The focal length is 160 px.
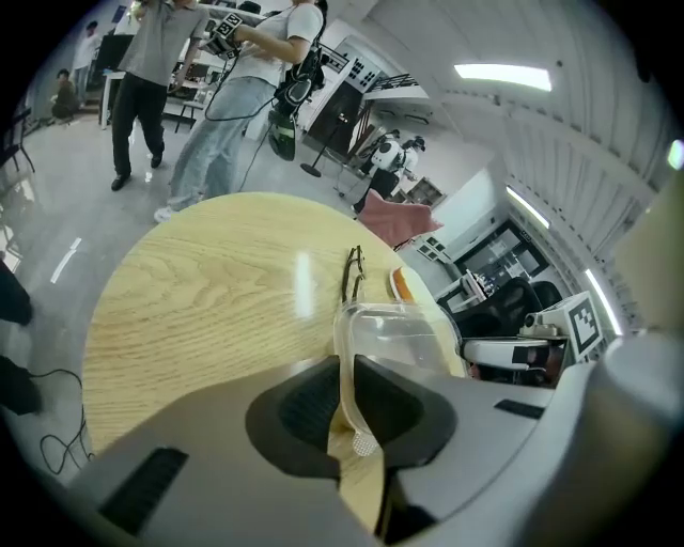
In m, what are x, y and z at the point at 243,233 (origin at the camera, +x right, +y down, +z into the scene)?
(-0.132, -0.055, 0.188)

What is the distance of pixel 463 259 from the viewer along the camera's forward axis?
4490mm

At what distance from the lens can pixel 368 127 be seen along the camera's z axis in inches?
143.14

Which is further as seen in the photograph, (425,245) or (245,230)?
(425,245)

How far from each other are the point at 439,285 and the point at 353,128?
16.577 ft

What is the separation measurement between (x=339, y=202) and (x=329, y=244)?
244.7 cm

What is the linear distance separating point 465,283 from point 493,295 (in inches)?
12.92

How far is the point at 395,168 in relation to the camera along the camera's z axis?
207.3 centimetres

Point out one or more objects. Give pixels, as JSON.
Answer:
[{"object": "clear plastic container", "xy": [402, 337]}]

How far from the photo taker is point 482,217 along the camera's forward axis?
3348mm

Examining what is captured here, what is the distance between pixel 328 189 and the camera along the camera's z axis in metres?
2.524

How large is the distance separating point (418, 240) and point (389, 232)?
7.820 feet

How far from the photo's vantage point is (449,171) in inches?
110.29

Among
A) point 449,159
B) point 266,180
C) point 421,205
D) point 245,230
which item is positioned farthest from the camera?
point 449,159

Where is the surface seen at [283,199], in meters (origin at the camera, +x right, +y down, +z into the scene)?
(-0.112, -0.142, 0.273)

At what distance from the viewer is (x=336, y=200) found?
242.4cm

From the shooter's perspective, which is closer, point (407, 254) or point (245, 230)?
point (245, 230)

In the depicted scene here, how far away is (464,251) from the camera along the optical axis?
4.359 m
